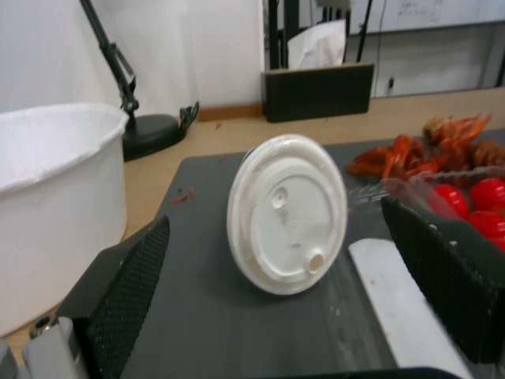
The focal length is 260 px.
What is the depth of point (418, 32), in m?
2.412
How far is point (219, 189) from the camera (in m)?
0.339
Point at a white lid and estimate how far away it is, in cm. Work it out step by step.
Pixel: (286, 220)
Edges: (227, 214), (346, 214)
Size in the image = 346 - 227 = 119 px
True size: about 8.8 cm
Depth = focal length * true size / size in the image = 260 * 8.8 / 119 = 19.2 cm
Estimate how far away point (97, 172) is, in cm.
21.2
